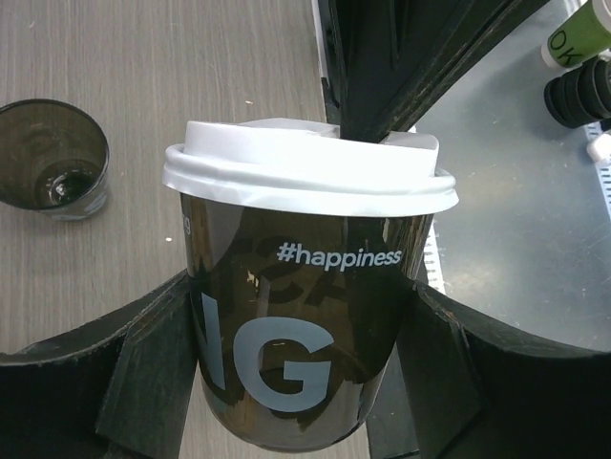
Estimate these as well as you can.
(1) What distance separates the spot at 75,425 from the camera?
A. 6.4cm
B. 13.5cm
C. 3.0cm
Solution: A
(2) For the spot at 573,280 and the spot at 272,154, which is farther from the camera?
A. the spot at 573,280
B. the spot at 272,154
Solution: A
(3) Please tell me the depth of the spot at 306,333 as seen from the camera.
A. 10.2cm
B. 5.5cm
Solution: A
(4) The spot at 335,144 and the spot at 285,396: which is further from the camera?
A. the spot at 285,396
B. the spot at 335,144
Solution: A
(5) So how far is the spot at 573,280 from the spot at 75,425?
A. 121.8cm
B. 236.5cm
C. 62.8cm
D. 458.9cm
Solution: C
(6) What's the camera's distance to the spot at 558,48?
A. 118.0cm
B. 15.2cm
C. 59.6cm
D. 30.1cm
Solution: C
